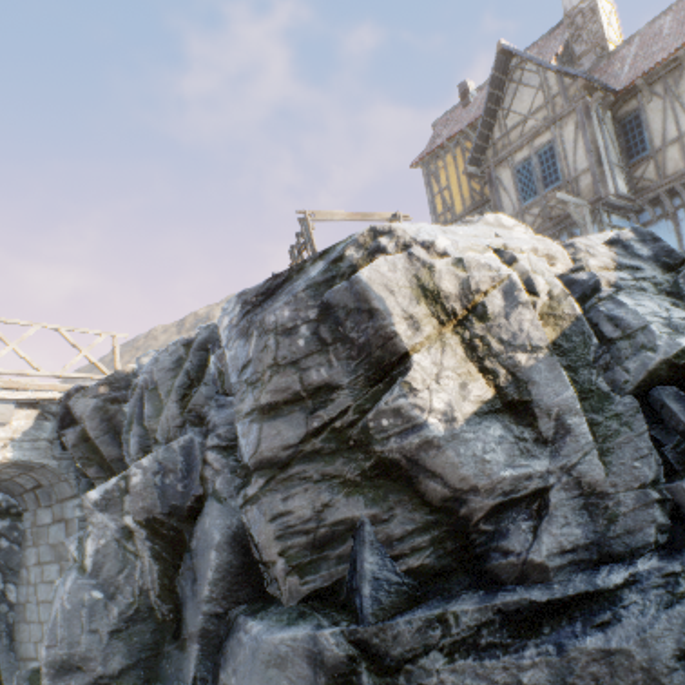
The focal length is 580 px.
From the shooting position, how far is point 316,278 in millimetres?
7472

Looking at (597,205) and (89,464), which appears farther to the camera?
(597,205)

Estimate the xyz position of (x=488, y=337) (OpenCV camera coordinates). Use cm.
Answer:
(169, -4, 653)

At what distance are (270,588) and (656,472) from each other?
15.4 ft

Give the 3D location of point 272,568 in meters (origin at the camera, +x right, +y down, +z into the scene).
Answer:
(-0.80, 2.68, 6.85)

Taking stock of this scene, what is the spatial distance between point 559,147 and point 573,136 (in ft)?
1.75

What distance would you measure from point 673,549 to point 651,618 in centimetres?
85

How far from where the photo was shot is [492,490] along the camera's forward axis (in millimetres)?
5900

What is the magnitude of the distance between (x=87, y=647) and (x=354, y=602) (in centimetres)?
423

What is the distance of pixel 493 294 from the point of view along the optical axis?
664 centimetres

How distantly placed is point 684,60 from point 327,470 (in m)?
14.9

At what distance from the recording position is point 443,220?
76.1ft

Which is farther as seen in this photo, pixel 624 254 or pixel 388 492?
pixel 624 254

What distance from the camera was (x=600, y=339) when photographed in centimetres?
637

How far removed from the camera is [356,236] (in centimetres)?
744

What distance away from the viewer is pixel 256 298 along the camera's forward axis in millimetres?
8261

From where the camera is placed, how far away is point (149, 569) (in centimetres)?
813

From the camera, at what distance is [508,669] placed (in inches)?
208

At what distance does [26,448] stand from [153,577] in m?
4.72

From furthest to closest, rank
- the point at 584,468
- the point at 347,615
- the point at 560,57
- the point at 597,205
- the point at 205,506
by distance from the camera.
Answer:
the point at 560,57 > the point at 597,205 > the point at 205,506 > the point at 347,615 > the point at 584,468

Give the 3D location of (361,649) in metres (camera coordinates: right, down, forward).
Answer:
(0.20, 3.20, 5.81)

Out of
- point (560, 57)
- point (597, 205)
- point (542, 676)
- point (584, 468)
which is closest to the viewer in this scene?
point (542, 676)

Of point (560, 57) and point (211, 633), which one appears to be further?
point (560, 57)
